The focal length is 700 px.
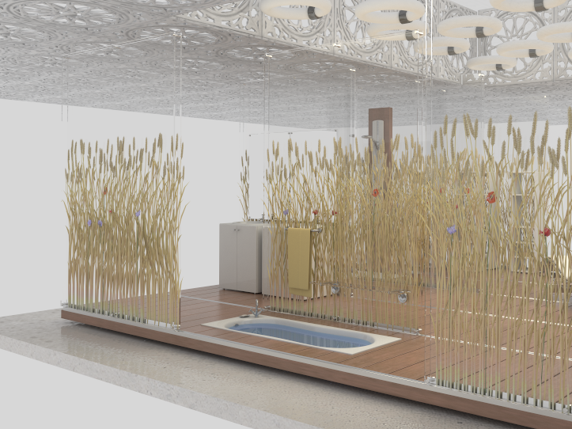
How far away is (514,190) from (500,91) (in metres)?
0.59

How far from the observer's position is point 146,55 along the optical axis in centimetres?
633

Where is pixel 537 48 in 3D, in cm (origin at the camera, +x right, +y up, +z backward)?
(144, 95, -395)

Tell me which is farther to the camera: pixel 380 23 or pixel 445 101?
pixel 380 23

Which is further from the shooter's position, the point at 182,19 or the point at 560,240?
the point at 182,19

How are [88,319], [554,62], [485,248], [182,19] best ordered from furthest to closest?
[88,319]
[182,19]
[485,248]
[554,62]

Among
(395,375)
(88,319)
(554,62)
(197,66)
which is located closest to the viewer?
(554,62)

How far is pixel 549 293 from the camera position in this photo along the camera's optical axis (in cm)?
397

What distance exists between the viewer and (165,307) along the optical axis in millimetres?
6242

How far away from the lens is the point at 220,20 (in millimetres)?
6812

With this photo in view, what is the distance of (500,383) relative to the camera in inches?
165

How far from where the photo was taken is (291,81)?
6844 millimetres

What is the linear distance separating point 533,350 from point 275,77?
3.95 m

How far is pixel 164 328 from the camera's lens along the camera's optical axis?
6294 mm

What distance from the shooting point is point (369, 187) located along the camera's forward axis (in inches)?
247

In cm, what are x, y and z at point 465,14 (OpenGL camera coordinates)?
(111, 123, -424)

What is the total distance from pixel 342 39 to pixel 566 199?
194 inches

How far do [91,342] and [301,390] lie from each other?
242 cm

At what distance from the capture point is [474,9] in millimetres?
4200

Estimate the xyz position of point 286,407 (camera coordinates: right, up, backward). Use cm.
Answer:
(1, -125, -463)

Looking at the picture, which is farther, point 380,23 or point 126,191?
point 380,23

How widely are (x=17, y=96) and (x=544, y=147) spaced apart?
34.5 feet

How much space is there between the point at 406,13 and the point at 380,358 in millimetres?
3773
